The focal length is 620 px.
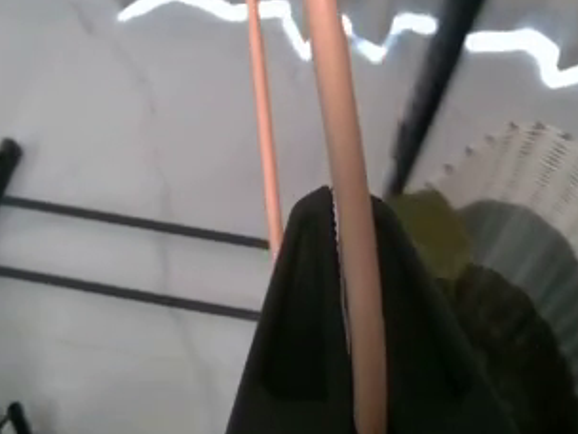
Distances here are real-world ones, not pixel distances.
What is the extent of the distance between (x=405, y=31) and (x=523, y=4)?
0.846 feet

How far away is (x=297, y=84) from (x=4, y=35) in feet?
2.222

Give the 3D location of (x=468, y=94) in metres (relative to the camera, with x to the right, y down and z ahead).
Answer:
(0.401, -0.274, 1.374)

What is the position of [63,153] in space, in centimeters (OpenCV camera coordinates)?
(-46.5, -13.1, 126.4)

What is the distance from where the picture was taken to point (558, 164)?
821 mm

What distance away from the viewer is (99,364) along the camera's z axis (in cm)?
107.4

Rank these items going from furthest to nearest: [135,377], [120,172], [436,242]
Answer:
[120,172], [135,377], [436,242]

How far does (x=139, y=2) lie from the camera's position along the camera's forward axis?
4.720 ft

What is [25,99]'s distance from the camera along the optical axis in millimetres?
1317

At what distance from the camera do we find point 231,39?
1416 millimetres

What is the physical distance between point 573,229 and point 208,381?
64.0 centimetres

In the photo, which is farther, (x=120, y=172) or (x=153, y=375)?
(x=120, y=172)

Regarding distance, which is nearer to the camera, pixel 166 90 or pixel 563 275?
pixel 563 275

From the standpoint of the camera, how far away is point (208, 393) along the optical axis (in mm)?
1062

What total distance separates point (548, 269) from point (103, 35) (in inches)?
42.04

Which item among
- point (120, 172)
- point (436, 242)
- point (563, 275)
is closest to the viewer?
point (436, 242)

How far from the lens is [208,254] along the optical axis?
1180 mm

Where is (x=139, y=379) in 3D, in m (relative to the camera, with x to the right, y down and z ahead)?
(-0.261, 0.284, 1.066)

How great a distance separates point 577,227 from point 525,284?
7.08 inches

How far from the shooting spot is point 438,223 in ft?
2.102

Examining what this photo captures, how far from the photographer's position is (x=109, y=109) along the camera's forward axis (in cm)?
131.7

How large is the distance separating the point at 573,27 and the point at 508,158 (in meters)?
0.671
